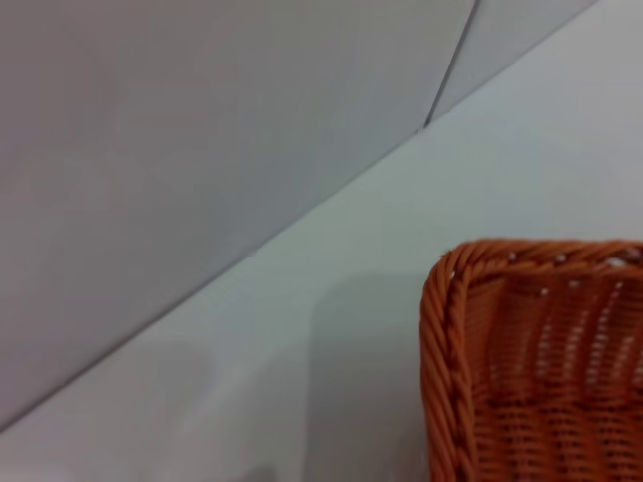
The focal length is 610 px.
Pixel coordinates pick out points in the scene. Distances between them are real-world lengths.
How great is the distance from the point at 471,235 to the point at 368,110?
0.329 feet

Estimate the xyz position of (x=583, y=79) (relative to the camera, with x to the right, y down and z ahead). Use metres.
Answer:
(0.181, -0.111, 0.418)

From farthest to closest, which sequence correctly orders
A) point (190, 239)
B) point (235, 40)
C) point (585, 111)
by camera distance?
point (585, 111), point (190, 239), point (235, 40)

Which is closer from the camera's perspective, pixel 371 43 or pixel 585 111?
pixel 371 43

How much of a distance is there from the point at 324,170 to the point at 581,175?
6.52 inches

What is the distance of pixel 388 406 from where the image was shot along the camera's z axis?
1.045ft

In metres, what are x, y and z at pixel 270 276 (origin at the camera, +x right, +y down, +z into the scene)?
(-0.025, 0.019, 0.350)

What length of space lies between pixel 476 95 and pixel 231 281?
20.6 centimetres

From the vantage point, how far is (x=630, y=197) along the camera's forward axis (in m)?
0.37

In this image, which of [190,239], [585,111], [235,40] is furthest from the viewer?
[585,111]

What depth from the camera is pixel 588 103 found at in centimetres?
40.8

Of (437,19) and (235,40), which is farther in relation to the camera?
(437,19)

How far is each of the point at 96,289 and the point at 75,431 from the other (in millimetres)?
84

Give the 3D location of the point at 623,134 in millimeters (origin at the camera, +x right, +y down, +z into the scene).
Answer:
(198, -70, 396)

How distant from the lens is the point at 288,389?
322 millimetres

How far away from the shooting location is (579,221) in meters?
0.37

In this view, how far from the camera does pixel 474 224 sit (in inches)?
14.41

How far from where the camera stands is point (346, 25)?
0.823ft

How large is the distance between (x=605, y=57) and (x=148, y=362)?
36.2 cm

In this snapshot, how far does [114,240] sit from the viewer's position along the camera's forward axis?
0.824ft

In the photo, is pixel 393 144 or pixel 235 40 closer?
pixel 235 40

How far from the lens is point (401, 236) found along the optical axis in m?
0.36

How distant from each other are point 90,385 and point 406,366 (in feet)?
0.54
